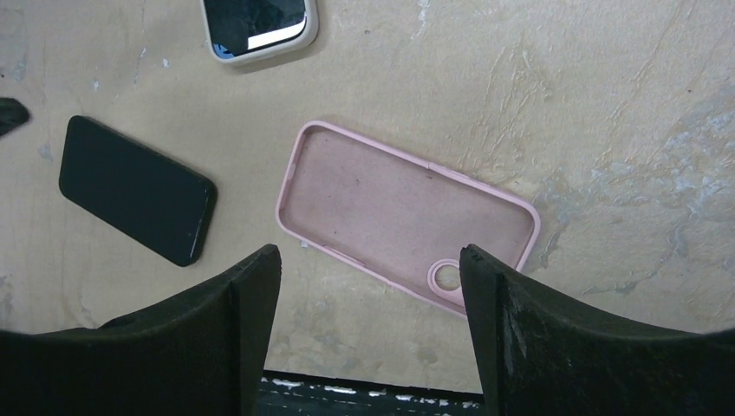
How far would my fingertips travel in a straight line to get to the pink case at x=387, y=210? (in centimetres) Format: JSON
Answer: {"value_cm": 8.5}
Tell me whether the black phone at x=144, y=192 sits left of the fingers. Format: JSON
Answer: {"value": true}
Along the gripper's pointing direction, would the black phone at x=144, y=192 lie beyond a 4.3 centimeters advance? Format: JSON
Answer: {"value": true}
